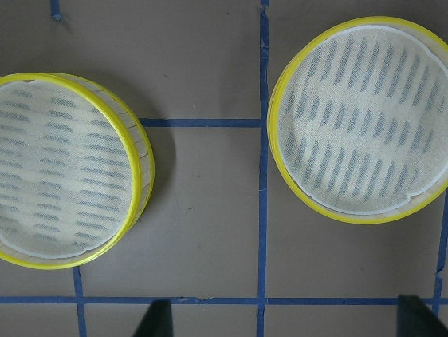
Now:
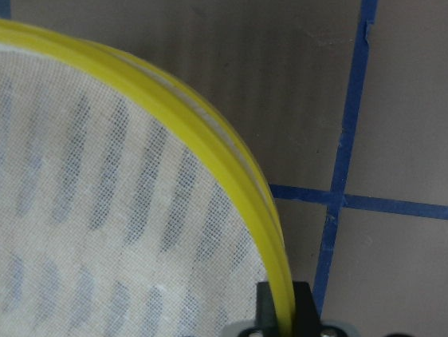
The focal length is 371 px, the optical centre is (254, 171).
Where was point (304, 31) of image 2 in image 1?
[435, 29]
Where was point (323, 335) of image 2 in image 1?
on the gripper
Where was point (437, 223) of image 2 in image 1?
out of view
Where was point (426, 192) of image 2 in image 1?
out of view
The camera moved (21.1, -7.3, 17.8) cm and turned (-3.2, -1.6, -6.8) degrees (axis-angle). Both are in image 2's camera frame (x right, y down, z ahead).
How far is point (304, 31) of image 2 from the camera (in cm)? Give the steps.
Match in image 1: (435, 29)
Lens distortion: small
Without the rotation = (435, 29) rotated by (3.2, 1.6, 6.8) degrees = (470, 27)
Parallax in x = 470 - 304 = 166 px
Pixels from centre = 470 - 254 = 216 px
Depth = (focal length * move right - pixels from centre * move ahead) / parallax = (371 * 21.1 - 216 * 17.8) / 166 = (7828.1 - 3844.8) / 166 = 3983.3 / 166 = 24.0 cm
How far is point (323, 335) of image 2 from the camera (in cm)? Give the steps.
Match in image 1: it moves with the camera, so can't triangulate
Estimated depth: about 11.3 cm
